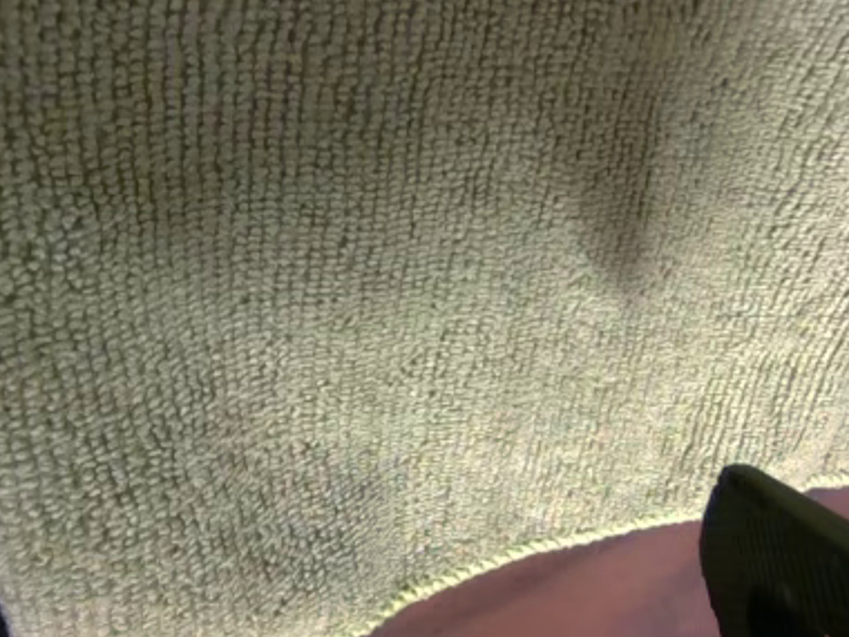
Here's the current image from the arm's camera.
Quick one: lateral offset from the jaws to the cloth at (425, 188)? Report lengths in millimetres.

right by 9

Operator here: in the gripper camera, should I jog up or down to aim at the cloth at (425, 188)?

up

